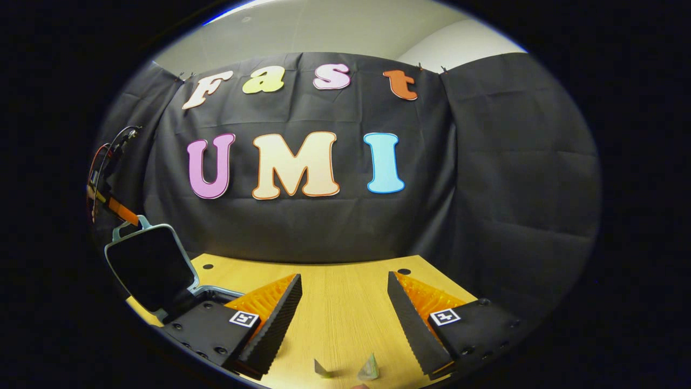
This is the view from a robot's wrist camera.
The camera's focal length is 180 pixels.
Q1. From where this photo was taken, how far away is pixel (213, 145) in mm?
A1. Roughly 588 millimeters from the viewpoint.

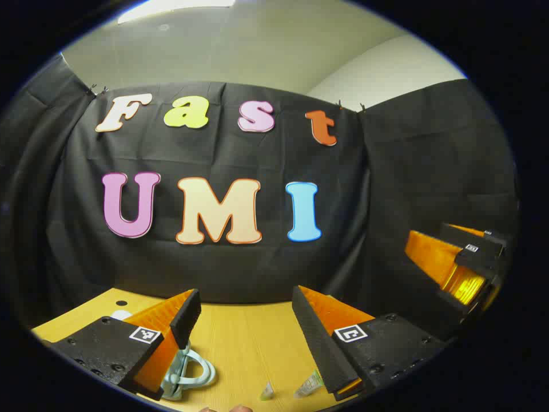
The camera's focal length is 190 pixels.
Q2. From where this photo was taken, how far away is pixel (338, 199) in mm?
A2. Roughly 851 millimeters from the viewpoint.

